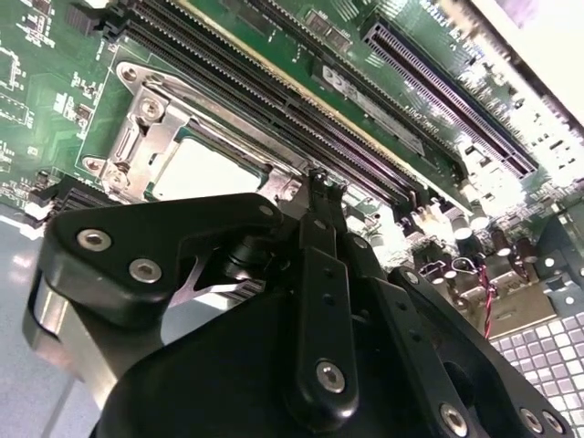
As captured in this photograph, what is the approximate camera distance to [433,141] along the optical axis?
5.63 inches

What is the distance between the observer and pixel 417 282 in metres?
0.12

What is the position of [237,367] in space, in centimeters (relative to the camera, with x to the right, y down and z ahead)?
(-1.0, 2.8, 6.7)

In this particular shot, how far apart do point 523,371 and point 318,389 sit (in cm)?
16.0

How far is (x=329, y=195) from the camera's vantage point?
15.6 centimetres

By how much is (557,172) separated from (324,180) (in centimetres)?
10.1

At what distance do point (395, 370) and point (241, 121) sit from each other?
108 millimetres

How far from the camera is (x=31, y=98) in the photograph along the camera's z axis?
0.15 m

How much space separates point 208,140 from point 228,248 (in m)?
0.06

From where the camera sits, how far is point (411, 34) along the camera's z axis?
119 millimetres

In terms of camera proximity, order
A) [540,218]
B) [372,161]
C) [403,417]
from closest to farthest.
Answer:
[403,417], [372,161], [540,218]

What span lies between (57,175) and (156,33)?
0.10 m

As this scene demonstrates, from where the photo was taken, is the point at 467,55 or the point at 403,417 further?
the point at 467,55

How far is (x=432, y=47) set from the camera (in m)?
0.12

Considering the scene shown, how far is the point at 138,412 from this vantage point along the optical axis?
0.05m

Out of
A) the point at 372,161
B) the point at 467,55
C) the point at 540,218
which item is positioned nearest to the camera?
the point at 467,55

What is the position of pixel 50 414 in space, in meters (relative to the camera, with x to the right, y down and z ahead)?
(-0.109, 0.090, 0.163)

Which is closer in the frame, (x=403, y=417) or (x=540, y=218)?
(x=403, y=417)

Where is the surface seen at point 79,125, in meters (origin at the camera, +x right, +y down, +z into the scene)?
(-0.091, -0.039, 0.155)

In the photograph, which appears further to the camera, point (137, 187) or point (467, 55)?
point (137, 187)

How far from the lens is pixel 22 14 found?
0.406 feet

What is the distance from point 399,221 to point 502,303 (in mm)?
85

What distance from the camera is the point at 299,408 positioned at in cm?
6.1
